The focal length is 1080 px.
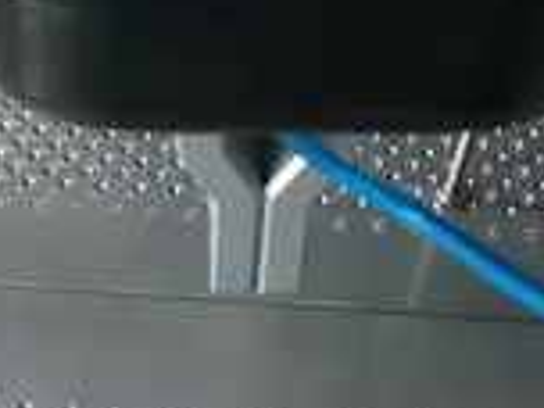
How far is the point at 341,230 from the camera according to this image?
22.73 inches

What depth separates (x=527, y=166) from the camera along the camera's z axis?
61.9cm

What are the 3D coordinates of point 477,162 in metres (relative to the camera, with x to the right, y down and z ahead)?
(0.114, -0.023, 0.618)

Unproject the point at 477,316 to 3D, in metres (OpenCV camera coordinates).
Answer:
(0.101, 0.056, 0.550)

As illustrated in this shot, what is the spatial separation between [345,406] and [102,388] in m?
0.113

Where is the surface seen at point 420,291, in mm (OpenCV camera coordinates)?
(74, 44, 556)

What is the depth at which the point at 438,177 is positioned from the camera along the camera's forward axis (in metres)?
0.608

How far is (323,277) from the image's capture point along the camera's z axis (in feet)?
1.825

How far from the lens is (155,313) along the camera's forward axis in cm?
53.2

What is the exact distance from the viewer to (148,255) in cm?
55.5

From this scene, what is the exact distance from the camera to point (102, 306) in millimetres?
531

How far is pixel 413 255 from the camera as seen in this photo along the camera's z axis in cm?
57.1

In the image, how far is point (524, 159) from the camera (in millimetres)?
623
